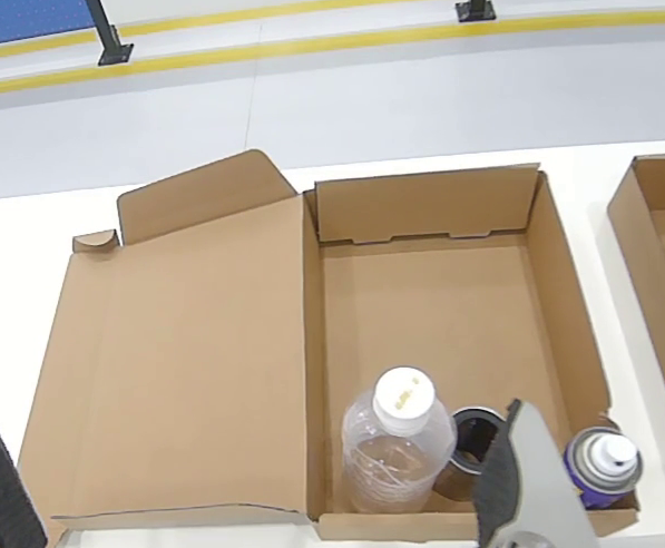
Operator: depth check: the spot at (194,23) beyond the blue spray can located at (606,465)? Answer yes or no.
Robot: yes
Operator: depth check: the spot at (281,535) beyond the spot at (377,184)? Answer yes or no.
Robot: no
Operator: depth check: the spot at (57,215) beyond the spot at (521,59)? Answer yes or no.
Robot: no
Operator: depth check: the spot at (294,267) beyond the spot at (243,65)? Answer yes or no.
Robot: no
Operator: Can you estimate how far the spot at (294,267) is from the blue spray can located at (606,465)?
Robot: roughly 28 centimetres
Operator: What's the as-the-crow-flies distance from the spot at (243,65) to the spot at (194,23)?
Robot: roughly 35 centimetres
